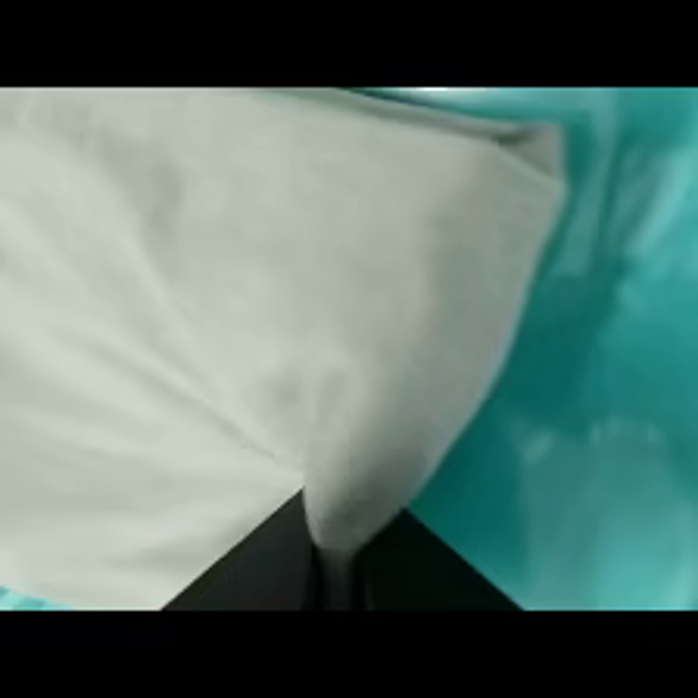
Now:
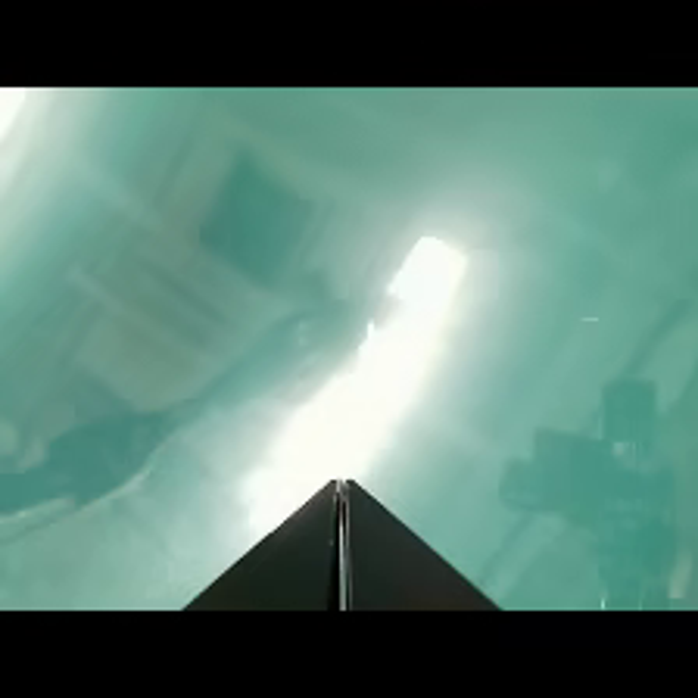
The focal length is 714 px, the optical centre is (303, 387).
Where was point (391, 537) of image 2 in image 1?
on the gripper
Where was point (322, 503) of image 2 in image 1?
on the gripper
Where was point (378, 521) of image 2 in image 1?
on the gripper
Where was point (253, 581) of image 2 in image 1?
on the gripper
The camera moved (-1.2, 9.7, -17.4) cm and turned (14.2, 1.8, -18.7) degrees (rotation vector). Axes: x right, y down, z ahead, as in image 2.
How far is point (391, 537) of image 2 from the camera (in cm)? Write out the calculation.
Match in image 1: it moves with the camera, so can't triangulate
Depth ≈ 13.1 cm
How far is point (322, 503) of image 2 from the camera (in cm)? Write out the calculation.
Match in image 1: it moves with the camera, so can't triangulate
Depth ≈ 15.1 cm
